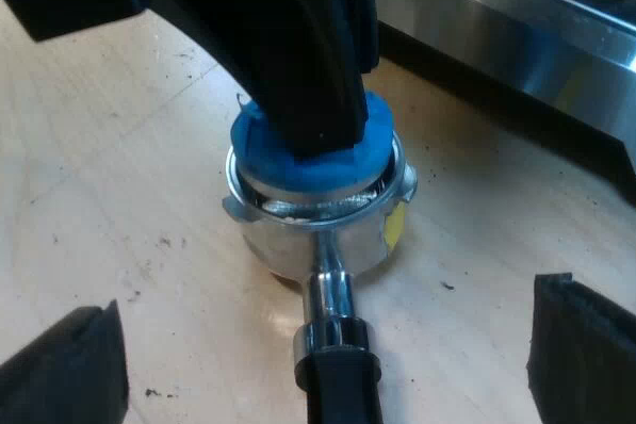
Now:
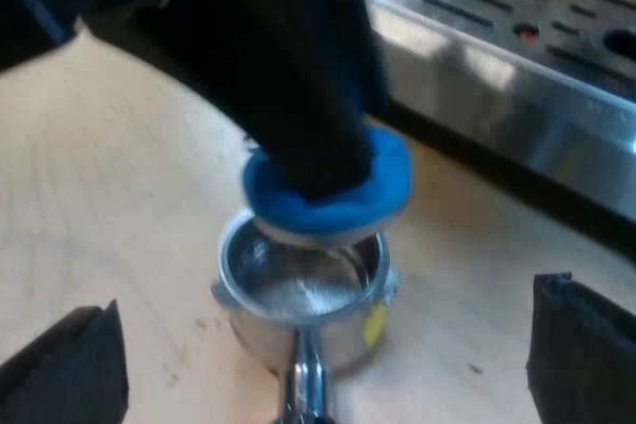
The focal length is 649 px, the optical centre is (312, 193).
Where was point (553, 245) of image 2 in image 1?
[533, 170]
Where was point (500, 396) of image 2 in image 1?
[474, 315]
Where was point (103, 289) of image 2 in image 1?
[63, 206]
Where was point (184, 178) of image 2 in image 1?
[152, 98]
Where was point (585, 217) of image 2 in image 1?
[566, 143]
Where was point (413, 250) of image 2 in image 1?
hidden
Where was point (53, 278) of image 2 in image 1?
[10, 195]
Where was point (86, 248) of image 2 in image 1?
[46, 166]
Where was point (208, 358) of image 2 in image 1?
[173, 276]
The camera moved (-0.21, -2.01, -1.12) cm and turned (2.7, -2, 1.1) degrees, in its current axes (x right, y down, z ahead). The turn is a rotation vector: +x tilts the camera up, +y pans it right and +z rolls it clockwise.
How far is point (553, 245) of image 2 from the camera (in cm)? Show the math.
In image 1: (533, 170)
Lens distortion: small
Corrected for the turn = (533, 170) rotated by (-2.7, 2, -1.1) degrees = (558, 196)
Parallax in y = 196 − 245 = -49 px
Pixels from centre = 196 − 193 = 3 px
Depth = (focal length × move down − pixels from centre × move ahead) ÷ parallax = (649 × (-2.01) − 3 × (-1.12)) ÷ (-49) = (-1304.49 − (-3.36)) ÷ (-49) = -1301.13 ÷ (-49) = 26.6 cm
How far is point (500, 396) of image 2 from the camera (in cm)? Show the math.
In image 1: (474, 315)
Lens distortion: small
Corrected for the turn = (474, 315) rotated by (-2.7, 2, -1.1) degrees = (503, 345)
Parallax in y = 345 − 396 = -51 px
Pixels from centre = 345 − 193 = 152 px
Depth = (focal length × move down − pixels from centre × move ahead) ÷ parallax = (649 × (-2.01) − 152 × (-1.12)) ÷ (-51) = (-1304.49 − (-170.24)) ÷ (-51) = -1134.25 ÷ (-51) = 22.2 cm
